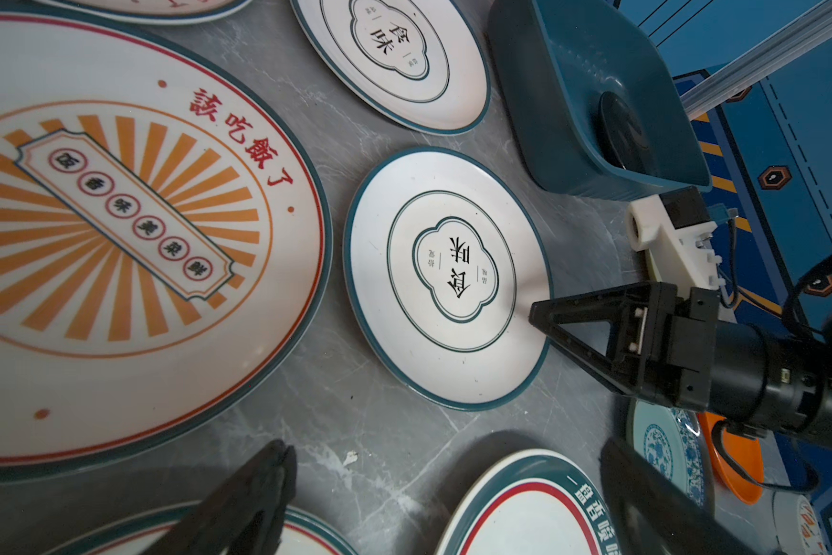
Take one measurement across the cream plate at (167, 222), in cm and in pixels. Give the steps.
Actual size ≈ 17.8 cm
Edge pixels: (165, 41), (165, 440)
Size in the image = 440 − 41 = 399 px
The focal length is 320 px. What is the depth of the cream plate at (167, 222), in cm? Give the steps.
Depth = focal length × actual size ÷ size in the image = 320 × 17.8 ÷ 399 = 14.3 cm
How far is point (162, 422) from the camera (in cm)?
12.4
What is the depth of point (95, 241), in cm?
13.7
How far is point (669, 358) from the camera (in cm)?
18.0
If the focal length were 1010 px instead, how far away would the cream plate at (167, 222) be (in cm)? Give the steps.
Depth = focal length × actual size ÷ size in the image = 1010 × 17.8 ÷ 399 = 45.1 cm
